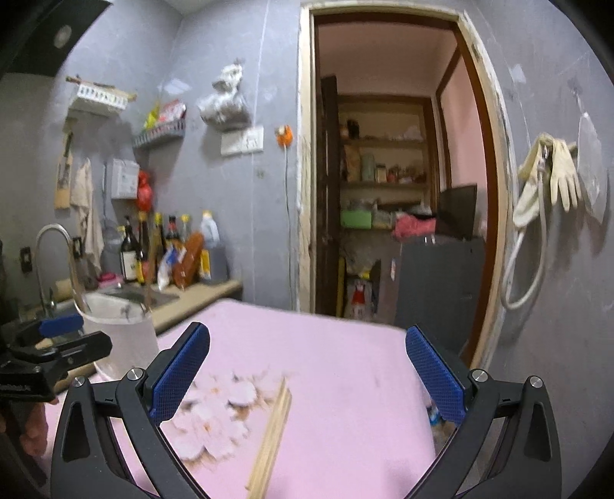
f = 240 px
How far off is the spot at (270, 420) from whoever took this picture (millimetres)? around 235mm
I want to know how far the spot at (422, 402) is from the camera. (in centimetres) around 24cm
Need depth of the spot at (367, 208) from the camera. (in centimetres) around 186cm
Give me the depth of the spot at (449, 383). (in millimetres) around 61mm
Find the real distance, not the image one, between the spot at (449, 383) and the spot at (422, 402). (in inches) around 10in
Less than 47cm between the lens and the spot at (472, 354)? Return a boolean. false
